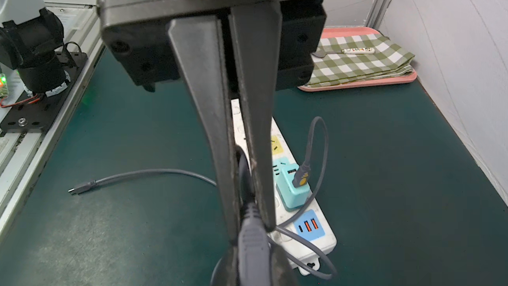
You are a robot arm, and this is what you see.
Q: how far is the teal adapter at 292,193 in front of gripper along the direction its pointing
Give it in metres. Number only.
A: 0.204
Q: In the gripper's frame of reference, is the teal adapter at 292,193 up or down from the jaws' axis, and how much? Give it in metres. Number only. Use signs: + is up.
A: -0.155
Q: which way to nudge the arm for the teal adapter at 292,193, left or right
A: right
